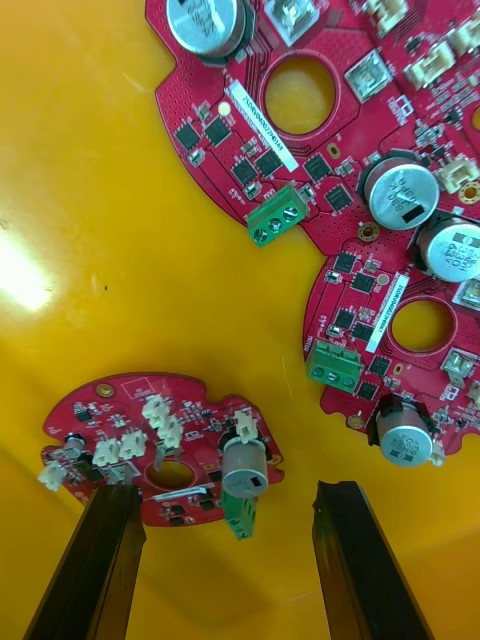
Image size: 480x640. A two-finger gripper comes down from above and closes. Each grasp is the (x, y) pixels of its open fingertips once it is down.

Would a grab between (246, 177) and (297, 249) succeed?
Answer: Yes

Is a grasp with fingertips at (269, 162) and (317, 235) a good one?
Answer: Yes

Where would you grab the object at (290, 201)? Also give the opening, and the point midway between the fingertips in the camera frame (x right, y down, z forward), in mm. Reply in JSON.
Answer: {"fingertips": [[244, 166], [310, 253]], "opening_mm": 32, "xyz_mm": [14, -29, 115]}

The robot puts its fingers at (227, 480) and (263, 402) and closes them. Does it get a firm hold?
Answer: Yes

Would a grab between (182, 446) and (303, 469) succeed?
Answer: Yes

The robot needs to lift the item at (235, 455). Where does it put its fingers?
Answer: [[205, 437], [287, 459]]

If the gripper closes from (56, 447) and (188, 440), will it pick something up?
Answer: No

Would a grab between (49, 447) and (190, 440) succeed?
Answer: No

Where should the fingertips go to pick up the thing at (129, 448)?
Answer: [[84, 392], [147, 486]]

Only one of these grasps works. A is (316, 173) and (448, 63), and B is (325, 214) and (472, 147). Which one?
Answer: B

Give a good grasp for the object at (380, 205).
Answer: [[337, 230], [462, 135]]

